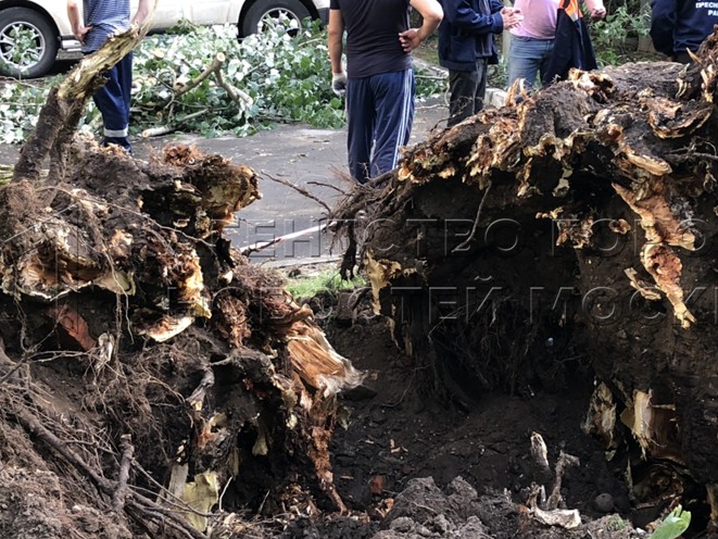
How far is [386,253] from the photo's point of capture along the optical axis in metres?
5.30

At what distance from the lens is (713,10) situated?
6427mm

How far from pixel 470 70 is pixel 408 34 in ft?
2.76

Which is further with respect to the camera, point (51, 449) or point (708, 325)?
point (708, 325)

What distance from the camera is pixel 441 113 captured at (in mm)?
11604

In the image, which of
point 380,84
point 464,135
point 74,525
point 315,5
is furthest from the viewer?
point 315,5

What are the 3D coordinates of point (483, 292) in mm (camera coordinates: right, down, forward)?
(548, 101, 5387)

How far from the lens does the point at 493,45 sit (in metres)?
8.14

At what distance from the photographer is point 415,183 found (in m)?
5.18

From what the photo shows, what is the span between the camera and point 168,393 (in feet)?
13.6

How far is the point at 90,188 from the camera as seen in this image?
4.41 m

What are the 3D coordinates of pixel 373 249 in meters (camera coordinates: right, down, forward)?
(0.06, -0.09, 5.31)

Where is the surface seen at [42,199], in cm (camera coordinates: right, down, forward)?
(-104, -23, 410)

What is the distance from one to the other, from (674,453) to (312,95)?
7903mm

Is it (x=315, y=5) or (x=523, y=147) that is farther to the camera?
(x=315, y=5)

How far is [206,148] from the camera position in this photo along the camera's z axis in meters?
10.9

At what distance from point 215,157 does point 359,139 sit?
3262mm

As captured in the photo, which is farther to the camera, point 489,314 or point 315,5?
point 315,5

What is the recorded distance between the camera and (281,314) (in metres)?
4.65

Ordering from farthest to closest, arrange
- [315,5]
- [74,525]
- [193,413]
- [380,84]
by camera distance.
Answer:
[315,5] → [380,84] → [193,413] → [74,525]

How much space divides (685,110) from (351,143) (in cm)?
364

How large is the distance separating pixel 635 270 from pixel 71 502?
217 cm

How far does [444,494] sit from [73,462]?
4.70ft
